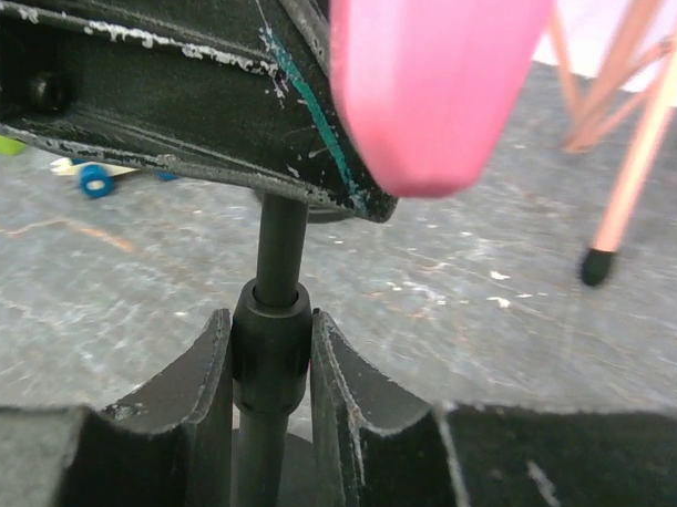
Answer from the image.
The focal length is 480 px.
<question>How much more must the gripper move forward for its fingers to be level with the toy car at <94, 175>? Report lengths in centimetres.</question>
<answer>~23.4 cm</answer>
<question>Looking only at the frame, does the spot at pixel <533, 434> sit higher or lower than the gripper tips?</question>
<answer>lower</answer>
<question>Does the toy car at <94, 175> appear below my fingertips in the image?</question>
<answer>no</answer>
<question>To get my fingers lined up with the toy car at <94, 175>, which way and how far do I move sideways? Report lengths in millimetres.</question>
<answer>left: 156 mm</answer>
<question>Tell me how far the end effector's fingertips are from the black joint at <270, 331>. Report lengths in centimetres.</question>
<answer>~2.5 cm</answer>
